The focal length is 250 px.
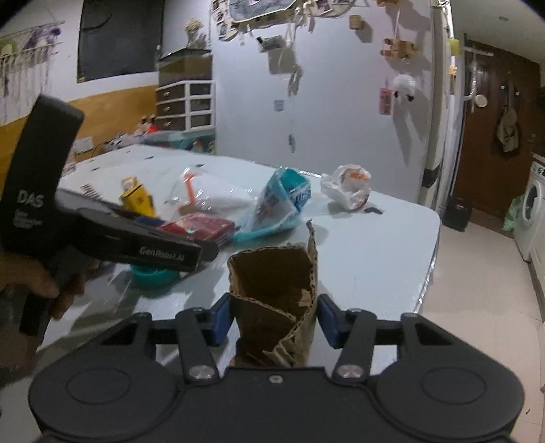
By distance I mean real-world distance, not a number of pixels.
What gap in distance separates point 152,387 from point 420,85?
0.99m

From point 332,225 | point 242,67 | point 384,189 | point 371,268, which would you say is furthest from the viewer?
point 242,67

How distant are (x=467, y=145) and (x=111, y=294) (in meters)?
3.08

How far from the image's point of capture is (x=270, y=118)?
3.724ft

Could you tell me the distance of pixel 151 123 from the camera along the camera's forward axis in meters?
1.41

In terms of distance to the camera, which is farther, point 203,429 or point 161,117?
point 161,117

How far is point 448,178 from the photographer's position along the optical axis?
7.241 ft

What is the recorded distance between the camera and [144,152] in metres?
0.80

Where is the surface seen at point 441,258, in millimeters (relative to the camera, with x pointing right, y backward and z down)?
(1167, -1554, 151)

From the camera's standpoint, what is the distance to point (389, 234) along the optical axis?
299 mm

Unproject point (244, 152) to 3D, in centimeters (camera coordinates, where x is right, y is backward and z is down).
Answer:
(-19.0, -133.1, -46.1)

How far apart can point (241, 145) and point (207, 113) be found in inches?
11.84

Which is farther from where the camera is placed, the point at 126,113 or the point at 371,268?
the point at 126,113

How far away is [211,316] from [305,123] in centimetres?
108.2

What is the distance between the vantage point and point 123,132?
1380 millimetres

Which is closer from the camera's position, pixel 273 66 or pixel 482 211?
pixel 273 66

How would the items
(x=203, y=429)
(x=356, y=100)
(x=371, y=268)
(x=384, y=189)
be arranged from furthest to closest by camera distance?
(x=384, y=189), (x=356, y=100), (x=371, y=268), (x=203, y=429)

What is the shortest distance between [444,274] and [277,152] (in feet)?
4.23

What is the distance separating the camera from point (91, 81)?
105.7 cm

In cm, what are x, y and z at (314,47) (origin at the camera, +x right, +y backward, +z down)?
(14.7, -83.5, -78.9)

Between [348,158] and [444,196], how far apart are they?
189.4 centimetres

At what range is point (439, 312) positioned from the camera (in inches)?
43.90

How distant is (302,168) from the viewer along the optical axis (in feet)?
3.74
